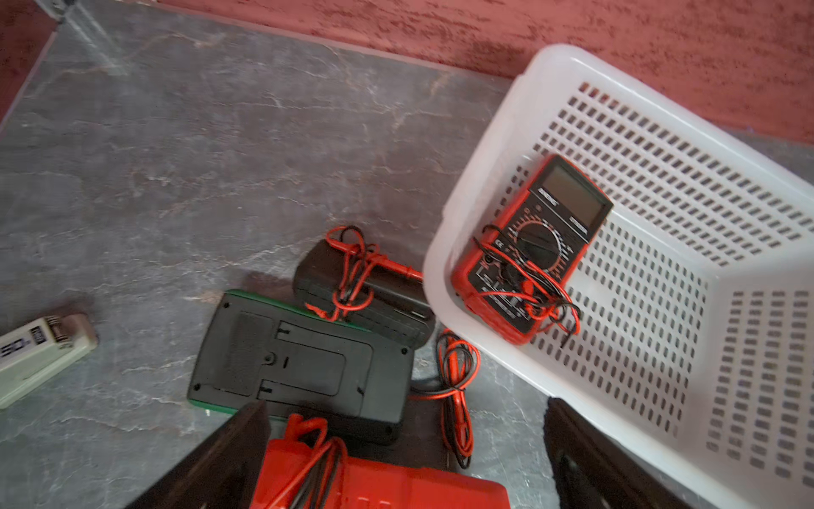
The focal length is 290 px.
remaining TCP advance to the basket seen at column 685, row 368 (cm): 15.2
lateral correction for the basket: right
